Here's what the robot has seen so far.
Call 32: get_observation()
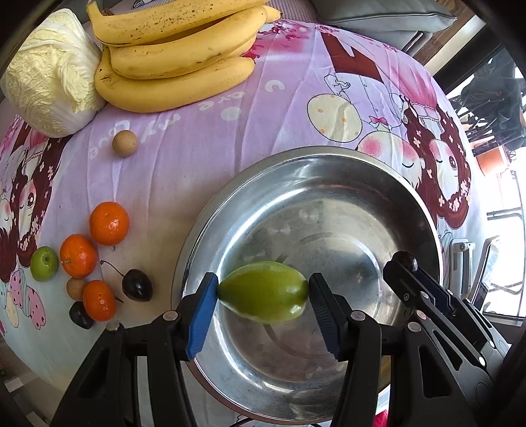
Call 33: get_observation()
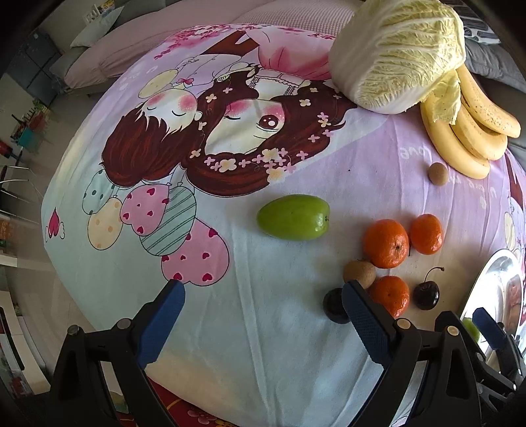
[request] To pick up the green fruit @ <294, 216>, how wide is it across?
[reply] 3.4 cm
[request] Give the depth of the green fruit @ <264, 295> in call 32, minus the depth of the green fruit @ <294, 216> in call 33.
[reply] -4.5 cm
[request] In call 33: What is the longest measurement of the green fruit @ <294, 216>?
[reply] 5.5 cm
